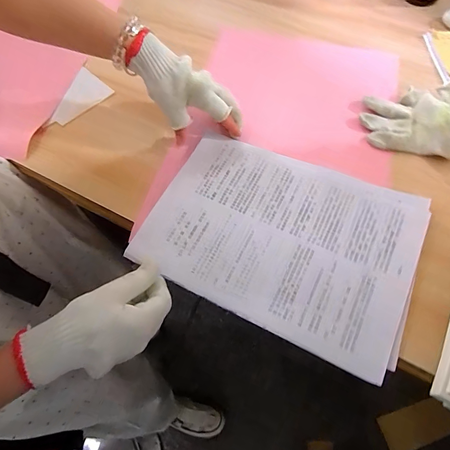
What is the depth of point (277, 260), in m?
0.372
